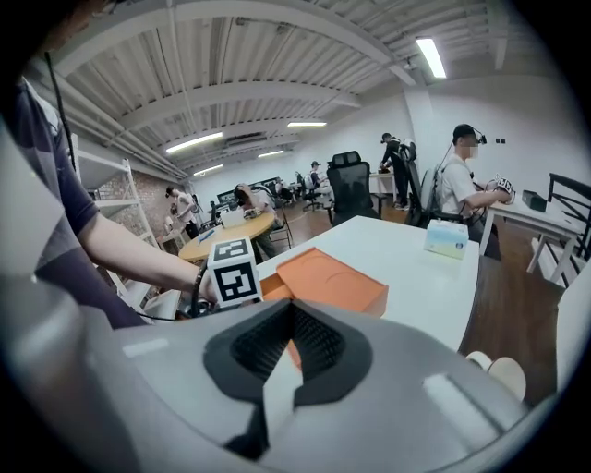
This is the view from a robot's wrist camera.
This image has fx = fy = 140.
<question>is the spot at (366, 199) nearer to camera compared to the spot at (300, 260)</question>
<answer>no</answer>
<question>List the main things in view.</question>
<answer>Gripper, orange box, pastel carton, patterned cube, tables, chairs, people, ceiling lights</answer>
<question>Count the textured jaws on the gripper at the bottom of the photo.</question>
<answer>The gripper has two jaws.</answer>
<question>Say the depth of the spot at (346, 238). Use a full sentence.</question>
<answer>The distance between the camera and the spot at (346, 238) comes out to 58 centimetres.</answer>
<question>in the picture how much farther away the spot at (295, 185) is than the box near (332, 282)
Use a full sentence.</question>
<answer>With the box near (332, 282) set to zero depth, the spot at (295, 185) sits at 458 centimetres.</answer>
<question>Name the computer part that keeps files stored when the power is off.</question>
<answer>The storage drive, such as an SSD</answer>
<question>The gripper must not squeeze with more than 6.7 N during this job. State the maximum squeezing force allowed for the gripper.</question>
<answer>The maximum squeezing force allowed is 6.7 N.</answer>
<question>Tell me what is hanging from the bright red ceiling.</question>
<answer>The ceiling isn't red but white, and long lights are fixed to it.</answer>
